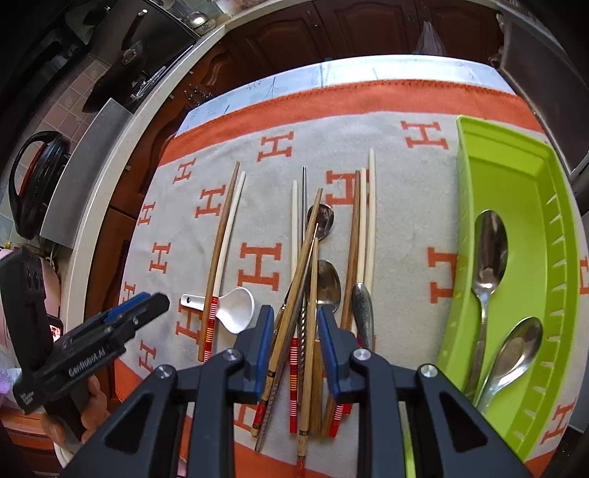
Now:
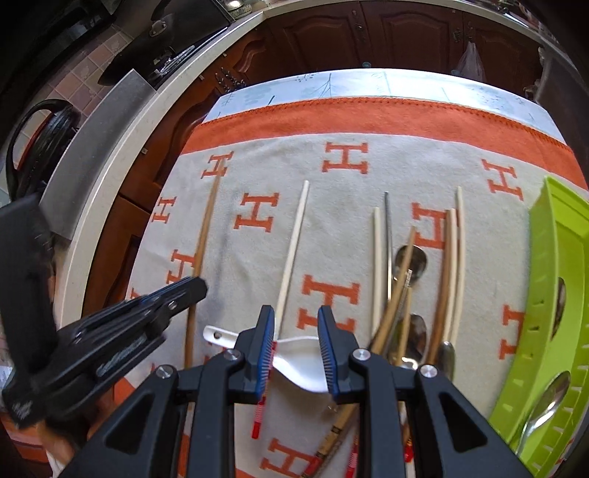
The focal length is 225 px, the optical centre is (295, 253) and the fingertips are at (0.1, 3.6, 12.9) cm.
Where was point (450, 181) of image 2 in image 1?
[364, 146]
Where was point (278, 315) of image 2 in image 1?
[218, 276]
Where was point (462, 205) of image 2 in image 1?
[373, 164]
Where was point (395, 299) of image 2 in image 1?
[305, 250]
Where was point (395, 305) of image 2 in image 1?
[305, 255]
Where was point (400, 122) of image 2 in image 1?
[324, 107]
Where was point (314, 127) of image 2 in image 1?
[254, 127]
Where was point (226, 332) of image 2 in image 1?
[194, 296]
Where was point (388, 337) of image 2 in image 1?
[301, 283]
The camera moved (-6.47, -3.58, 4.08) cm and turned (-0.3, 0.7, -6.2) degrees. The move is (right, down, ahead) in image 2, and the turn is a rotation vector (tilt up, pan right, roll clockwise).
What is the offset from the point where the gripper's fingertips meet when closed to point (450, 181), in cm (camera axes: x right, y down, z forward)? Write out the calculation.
Same point in image 1: (364, 146)
Lens distortion: too large to triangulate
Depth by eye ≈ 16.6 cm
Right of the camera ≈ 14.6 cm
Down from the camera ≈ -6.7 cm
From the fingertips = (right, down, depth) − fingertips = (14.6, -6.7, 16.6) − (0.1, 3.6, 12.9) = (14.5, -10.3, 3.7) cm
Between the fingers? no
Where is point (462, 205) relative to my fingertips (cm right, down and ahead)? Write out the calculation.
Same point in image 1: (373, 164)
Lens distortion: too large to triangulate
Depth by eye ≈ 15.4 cm
Right of the camera ≈ 14.7 cm
Down from the camera ≈ -4.2 cm
From the fingertips = (right, down, depth) − fingertips = (14.7, -4.2, 15.4) − (0.1, 3.6, 12.9) = (14.6, -7.8, 2.5) cm
Between the fingers? no
